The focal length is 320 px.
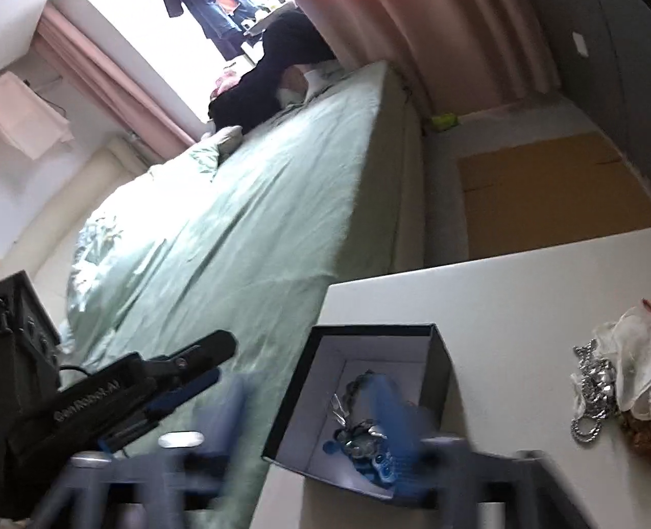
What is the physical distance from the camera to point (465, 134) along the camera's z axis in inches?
49.98

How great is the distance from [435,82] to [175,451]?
1.618 metres

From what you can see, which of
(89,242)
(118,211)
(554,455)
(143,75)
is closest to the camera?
(554,455)

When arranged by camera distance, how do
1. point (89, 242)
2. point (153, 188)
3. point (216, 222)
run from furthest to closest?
point (153, 188), point (89, 242), point (216, 222)

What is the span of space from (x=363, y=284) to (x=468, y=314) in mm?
123

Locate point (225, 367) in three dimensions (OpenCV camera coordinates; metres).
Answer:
(-0.124, 0.127, 0.365)

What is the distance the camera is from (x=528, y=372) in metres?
0.180

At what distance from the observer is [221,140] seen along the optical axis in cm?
151.5

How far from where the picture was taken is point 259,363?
13.33 inches

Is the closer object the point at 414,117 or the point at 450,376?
the point at 450,376

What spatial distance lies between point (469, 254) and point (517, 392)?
0.726 metres

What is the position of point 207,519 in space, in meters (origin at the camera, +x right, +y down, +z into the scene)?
(-0.114, 0.248, 0.217)

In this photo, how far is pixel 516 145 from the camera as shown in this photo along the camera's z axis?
3.361 feet

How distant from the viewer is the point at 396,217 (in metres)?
0.657

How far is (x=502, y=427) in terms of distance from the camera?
0.166 meters

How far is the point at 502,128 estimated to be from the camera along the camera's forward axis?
115.2 centimetres

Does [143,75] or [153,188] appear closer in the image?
[153,188]

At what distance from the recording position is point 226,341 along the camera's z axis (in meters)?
0.170

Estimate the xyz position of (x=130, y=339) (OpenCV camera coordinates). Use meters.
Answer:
(-0.479, 0.173, 0.652)

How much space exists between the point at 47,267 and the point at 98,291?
1293 millimetres

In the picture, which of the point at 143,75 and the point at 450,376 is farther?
the point at 143,75

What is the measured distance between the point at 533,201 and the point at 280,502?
1003mm

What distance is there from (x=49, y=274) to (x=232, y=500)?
6.831 feet
